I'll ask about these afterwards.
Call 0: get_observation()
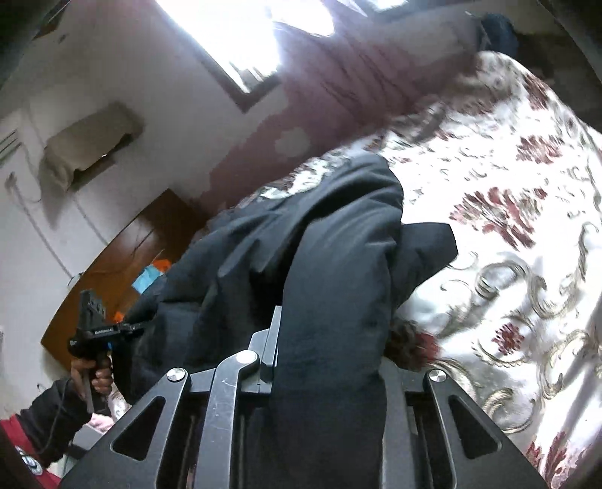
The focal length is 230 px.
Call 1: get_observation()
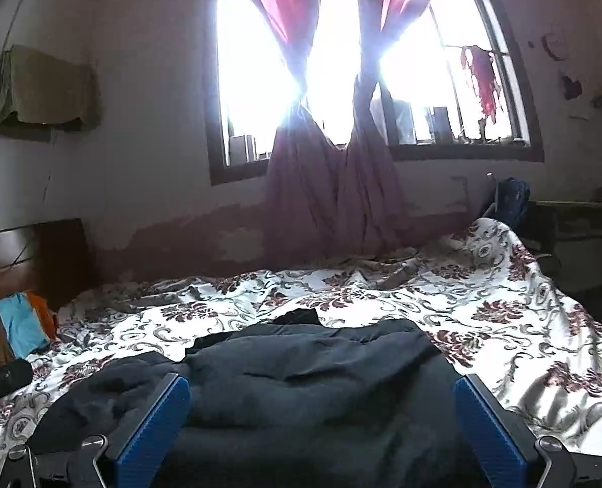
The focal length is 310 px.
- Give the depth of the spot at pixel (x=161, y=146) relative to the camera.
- Roughly 150.2 cm from the viewpoint.
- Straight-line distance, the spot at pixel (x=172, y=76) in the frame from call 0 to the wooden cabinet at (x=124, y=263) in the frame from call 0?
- That's roughly 124.3 cm.
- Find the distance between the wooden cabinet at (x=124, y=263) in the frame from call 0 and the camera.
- Roughly 110.0 cm.
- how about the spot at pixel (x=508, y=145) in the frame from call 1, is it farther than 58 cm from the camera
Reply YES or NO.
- YES.
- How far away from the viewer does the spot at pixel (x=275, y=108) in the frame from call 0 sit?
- About 106.7 cm.
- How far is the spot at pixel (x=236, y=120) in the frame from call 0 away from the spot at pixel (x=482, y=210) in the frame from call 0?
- Close to 131.4 cm.
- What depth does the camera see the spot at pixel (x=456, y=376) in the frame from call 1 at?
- It's 28.1 cm away.
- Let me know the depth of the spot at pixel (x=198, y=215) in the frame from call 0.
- Roughly 167.0 cm.
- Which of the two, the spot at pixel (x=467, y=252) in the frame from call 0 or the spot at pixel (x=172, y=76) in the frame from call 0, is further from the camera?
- Looks like the spot at pixel (x=172, y=76) in the frame from call 0.
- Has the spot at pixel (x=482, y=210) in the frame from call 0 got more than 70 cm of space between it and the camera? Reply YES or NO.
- NO.
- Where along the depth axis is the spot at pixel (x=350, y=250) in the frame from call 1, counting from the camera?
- About 140.3 cm from the camera.
